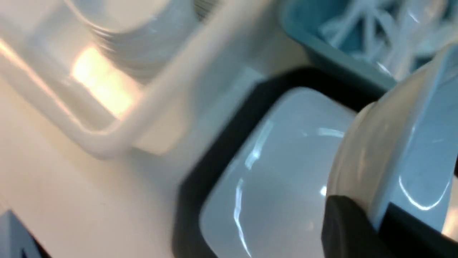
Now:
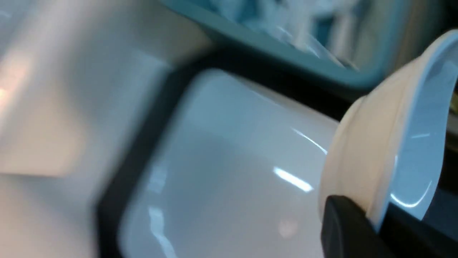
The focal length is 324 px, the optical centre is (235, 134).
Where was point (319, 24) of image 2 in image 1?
[415, 61]
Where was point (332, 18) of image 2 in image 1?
[428, 57]
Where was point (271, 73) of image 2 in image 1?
[364, 99]
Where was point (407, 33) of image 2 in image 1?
out of view
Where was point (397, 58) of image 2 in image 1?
out of view
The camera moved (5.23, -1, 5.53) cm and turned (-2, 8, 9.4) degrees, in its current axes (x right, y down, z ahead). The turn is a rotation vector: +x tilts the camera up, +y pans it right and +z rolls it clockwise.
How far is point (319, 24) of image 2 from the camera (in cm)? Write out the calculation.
In image 1: (415, 61)
Lens distortion: small
Corrected for the turn = (415, 61) rotated by (2, -8, -9.4) degrees = (347, 30)
Parallax in x = 347 - 319 = 28 px
Pixels from centre = 347 - 235 = 112 px
Depth = (focal length * move right - pixels from centre * move ahead) / parallax = (324 * 5.23 - 112 * 5.53) / 28 = (1694.52 - 619.36) / 28 = 1075.16 / 28 = 38.4 cm
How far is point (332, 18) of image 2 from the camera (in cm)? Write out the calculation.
In image 1: (428, 57)
Lens distortion: small
Corrected for the turn = (428, 57) rotated by (2, -8, -9.4) degrees = (358, 25)
Parallax in x = 358 - 332 = 26 px
Pixels from centre = 358 - 235 = 123 px
Depth = (focal length * move right - pixels from centre * move ahead) / parallax = (324 * 5.23 - 123 * 5.53) / 26 = (1694.52 - 680.19) / 26 = 1014.33 / 26 = 39.0 cm
